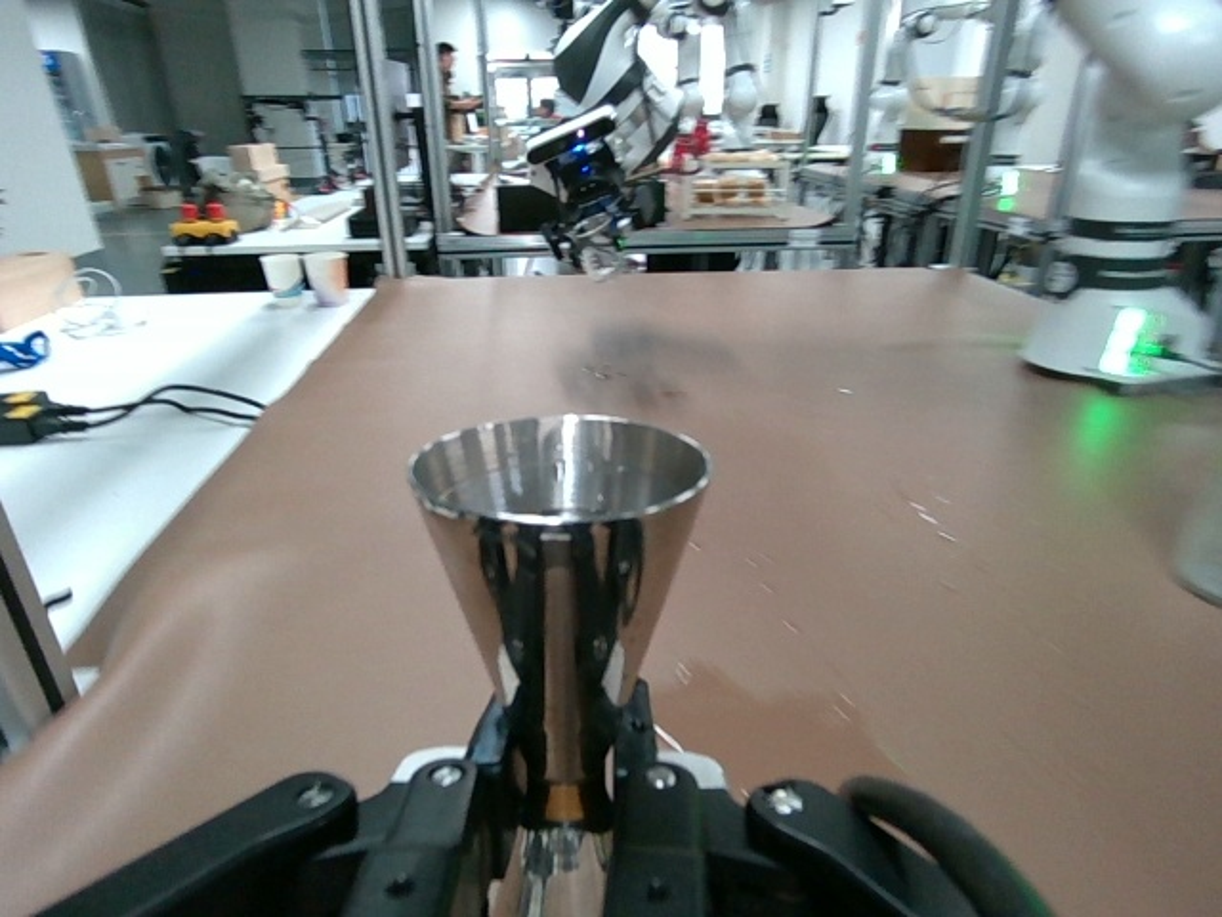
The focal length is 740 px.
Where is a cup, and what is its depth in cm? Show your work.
Location: (325, 266)
Endpoints: (326, 253), (326, 304)
Size in the image = 304 - 253 = 51 px
Real size ≈ 9.0 cm
Depth = focal length · real size / size in the image = 740 · 9.0 / 51 = 130.6 cm
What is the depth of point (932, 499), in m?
0.64
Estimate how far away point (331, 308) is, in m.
1.31
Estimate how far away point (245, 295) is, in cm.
142.1
